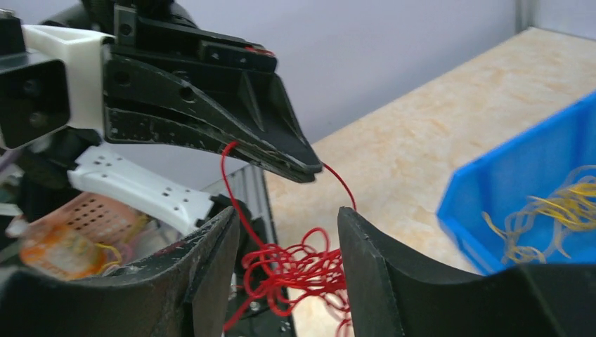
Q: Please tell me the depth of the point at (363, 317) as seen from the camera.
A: around 0.097 metres
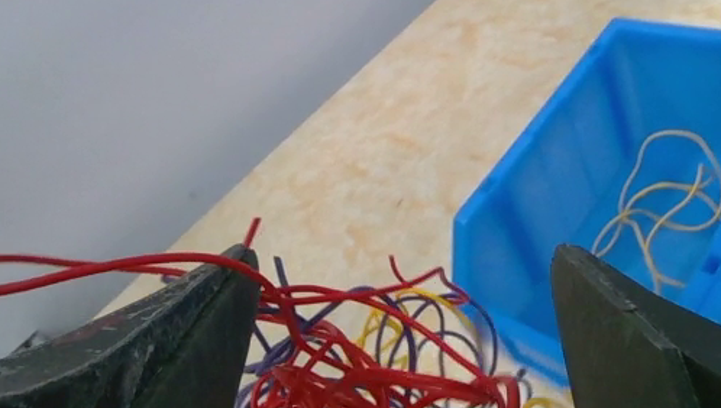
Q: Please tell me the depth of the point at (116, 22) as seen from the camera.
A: around 0.638 metres
